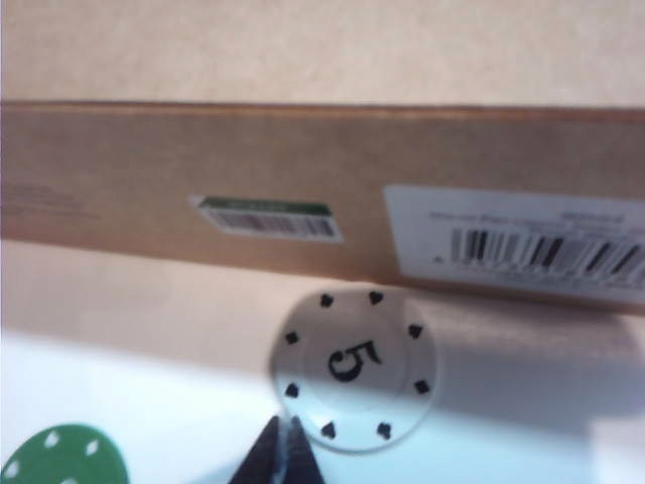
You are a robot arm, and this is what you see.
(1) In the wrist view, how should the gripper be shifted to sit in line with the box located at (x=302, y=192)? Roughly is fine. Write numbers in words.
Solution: Right zero inches, up two inches.
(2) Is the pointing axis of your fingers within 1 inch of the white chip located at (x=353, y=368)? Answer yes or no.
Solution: Yes.
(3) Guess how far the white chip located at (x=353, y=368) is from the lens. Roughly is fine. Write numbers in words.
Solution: Four inches.
